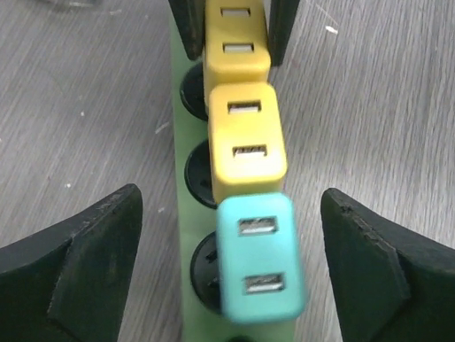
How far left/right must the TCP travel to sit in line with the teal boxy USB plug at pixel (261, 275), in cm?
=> right by 1
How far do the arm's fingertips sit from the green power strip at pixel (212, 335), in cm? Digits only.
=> 6
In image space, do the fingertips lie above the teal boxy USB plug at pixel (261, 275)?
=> yes
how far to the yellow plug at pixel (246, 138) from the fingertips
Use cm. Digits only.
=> 3
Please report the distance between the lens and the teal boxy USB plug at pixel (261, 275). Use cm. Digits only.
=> 11
